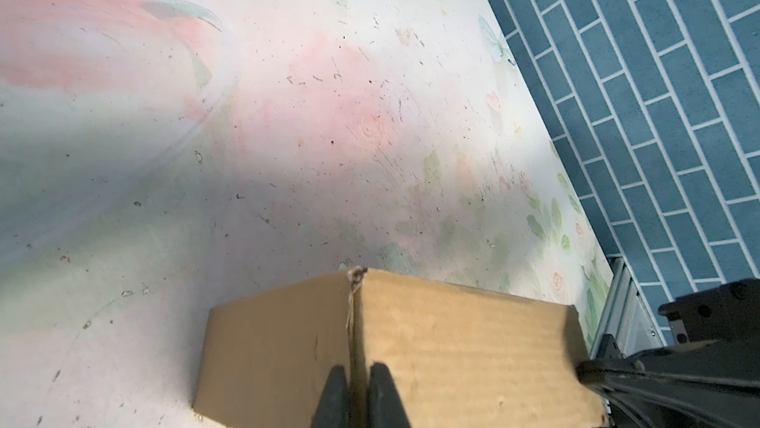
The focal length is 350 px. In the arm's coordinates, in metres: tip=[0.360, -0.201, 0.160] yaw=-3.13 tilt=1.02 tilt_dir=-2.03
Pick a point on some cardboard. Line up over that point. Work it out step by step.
Cardboard: at (482, 354)
Where the gripper would land: (292, 372)
Gap right in the picture ~ 0.059 m
Gap up in the picture ~ 0.004 m
Picture right, in the arm's axes = (cos(yaw), sin(yaw)) = (cos(-3.13), sin(-3.13)) = (-1.000, -0.012)
Picture up, in the arm's axes = (-sin(yaw), cos(yaw)) = (0.012, -1.000)
Move = gap right * picture right + gap up * picture up = 0.059 * (-1.000, -0.012) + 0.004 * (0.012, -1.000) = (-0.059, -0.005) m
Target = tip + move = (0.360, -0.201) + (-0.059, -0.005) = (0.301, -0.206) m
Distance to move = sqrt((-0.059)**2 + (-0.005)**2) = 0.059 m
Lined up to begin with (within 0.02 m)? 0.059 >= 0.02, so no
